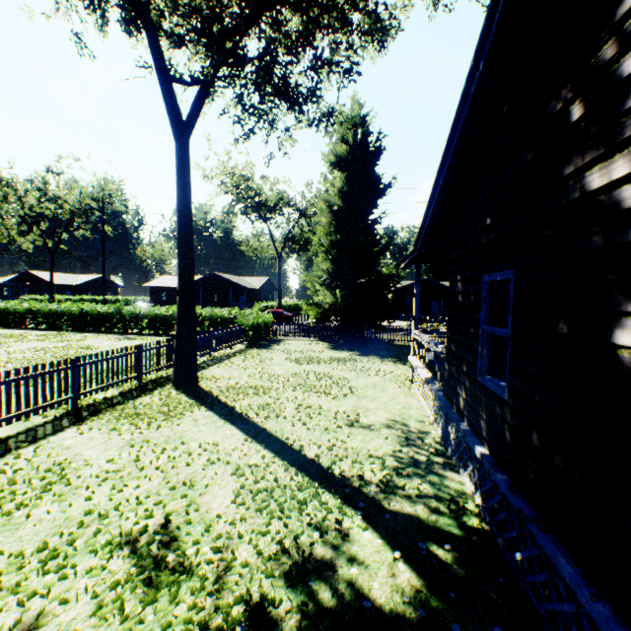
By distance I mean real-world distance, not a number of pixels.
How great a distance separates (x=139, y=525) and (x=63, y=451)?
3.21 meters

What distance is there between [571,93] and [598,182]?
40.9 inches

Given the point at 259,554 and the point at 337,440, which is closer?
the point at 259,554

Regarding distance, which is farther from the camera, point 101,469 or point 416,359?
point 416,359

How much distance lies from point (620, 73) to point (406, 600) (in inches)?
197

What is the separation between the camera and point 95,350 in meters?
17.0

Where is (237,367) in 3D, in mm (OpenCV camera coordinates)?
(-3455, 2281, 13906)

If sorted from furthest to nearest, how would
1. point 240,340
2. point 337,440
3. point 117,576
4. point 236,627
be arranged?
1. point 240,340
2. point 337,440
3. point 117,576
4. point 236,627

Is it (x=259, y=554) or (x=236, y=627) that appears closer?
(x=236, y=627)

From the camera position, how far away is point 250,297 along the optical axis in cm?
5434

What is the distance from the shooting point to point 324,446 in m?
6.71

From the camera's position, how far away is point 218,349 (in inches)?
656

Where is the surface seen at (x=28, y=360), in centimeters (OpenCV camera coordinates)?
(-1254, 196, 1377)

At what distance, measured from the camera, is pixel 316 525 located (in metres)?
4.36

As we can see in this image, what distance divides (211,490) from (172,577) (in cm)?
167

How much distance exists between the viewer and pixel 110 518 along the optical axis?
427 cm

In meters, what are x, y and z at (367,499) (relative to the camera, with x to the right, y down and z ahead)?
(0.81, 2.89, 4.96)

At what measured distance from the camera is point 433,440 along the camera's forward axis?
7.14 meters

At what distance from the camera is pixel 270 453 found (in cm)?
636

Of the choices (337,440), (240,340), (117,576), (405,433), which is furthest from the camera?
(240,340)

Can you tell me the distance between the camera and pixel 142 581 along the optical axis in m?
3.42

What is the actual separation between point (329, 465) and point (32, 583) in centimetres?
409

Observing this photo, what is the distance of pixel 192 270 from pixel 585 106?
10169 millimetres
